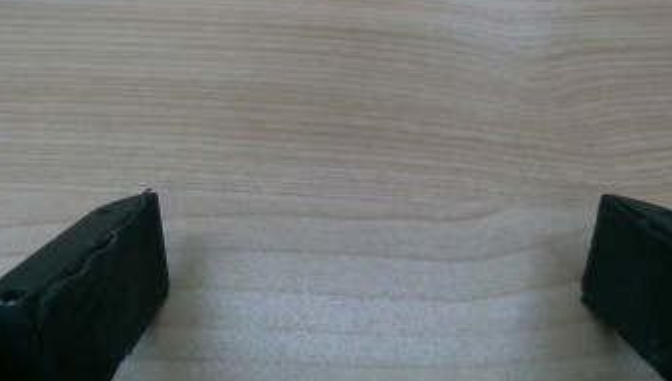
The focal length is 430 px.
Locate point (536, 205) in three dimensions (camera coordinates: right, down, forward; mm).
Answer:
(50, 4, 108)

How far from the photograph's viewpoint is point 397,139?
0.115 metres

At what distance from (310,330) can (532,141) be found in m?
0.076

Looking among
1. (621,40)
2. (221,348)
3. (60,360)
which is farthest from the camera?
(621,40)

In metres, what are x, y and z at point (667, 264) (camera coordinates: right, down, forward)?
(0.052, 0.012, 0.068)

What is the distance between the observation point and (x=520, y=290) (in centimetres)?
10.0

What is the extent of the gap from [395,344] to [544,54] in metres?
0.096

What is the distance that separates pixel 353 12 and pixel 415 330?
9.6 cm

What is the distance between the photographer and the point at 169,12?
5.29 inches

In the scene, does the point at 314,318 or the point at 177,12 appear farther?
the point at 177,12

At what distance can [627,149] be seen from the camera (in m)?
0.116

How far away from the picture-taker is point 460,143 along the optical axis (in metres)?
0.115

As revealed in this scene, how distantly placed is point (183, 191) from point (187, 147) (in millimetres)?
13

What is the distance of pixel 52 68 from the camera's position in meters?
0.125

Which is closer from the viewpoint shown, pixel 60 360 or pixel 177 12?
pixel 60 360

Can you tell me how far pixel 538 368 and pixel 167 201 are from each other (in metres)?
0.093

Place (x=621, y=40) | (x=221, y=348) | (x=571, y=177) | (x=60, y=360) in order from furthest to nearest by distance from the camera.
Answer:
(x=621, y=40), (x=571, y=177), (x=221, y=348), (x=60, y=360)

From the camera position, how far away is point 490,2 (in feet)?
0.450

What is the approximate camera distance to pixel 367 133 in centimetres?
11.6

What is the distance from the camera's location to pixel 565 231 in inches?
4.16

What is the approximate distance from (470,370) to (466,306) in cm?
1.3

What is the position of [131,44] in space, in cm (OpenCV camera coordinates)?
(-6.2, -4.4, 12.9)

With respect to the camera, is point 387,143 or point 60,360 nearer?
point 60,360
